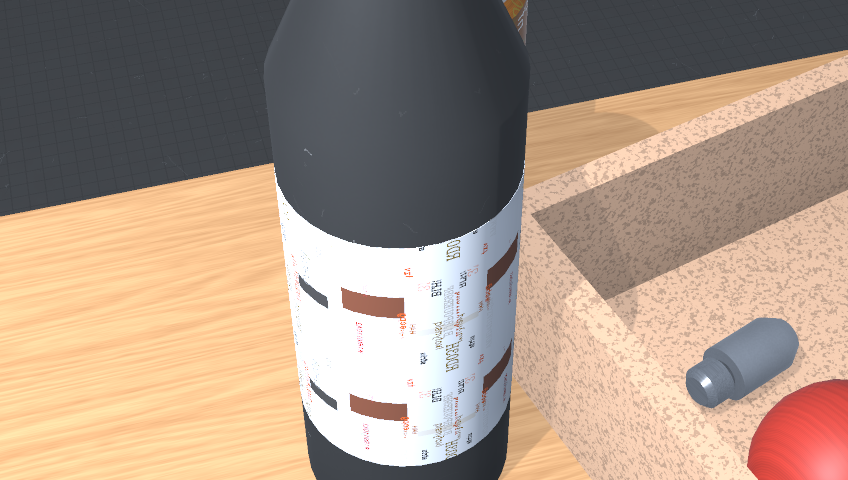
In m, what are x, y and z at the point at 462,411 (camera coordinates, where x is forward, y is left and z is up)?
(0.473, -0.013, -0.057)

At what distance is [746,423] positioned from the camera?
1.782ft

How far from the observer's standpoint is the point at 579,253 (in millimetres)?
553

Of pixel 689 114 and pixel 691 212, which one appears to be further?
pixel 689 114

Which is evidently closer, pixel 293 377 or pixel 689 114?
pixel 293 377

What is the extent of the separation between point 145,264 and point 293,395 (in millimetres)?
97

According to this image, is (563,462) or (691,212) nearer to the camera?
(563,462)

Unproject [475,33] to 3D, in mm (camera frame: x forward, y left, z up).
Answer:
(376, -14, 55)

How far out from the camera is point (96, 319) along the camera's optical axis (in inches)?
23.03

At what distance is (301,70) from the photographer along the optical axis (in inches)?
15.05

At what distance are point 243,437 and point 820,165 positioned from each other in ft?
0.873

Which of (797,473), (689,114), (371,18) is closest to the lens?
(371,18)

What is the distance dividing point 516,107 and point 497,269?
2.41 inches

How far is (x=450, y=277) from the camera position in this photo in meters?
0.420

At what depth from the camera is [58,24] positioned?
2197 mm

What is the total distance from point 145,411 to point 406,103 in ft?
0.756

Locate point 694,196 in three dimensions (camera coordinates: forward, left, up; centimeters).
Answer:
(56.8, -10.8, 1.7)

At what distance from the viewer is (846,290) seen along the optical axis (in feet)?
1.930

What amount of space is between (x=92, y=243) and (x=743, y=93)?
0.310 metres

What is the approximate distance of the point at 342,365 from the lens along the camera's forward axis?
45.5cm

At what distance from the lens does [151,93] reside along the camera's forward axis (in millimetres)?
2085

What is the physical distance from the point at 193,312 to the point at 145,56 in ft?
5.309

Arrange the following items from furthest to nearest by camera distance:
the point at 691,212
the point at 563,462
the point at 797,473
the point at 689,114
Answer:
the point at 689,114 > the point at 691,212 > the point at 563,462 > the point at 797,473
